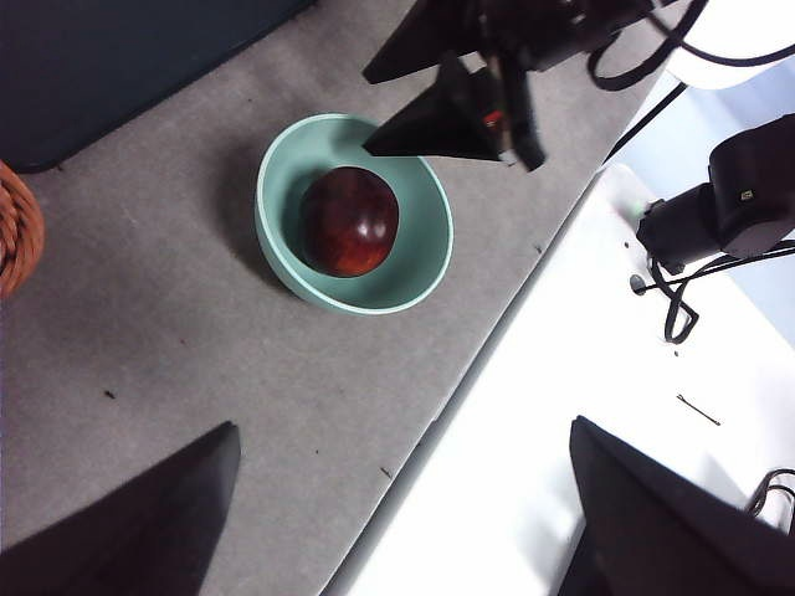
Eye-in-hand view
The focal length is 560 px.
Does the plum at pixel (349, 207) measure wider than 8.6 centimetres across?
No.
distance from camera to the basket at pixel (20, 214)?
Around 23.0 centimetres.
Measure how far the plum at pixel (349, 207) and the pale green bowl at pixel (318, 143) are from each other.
Around 5.7 centimetres.
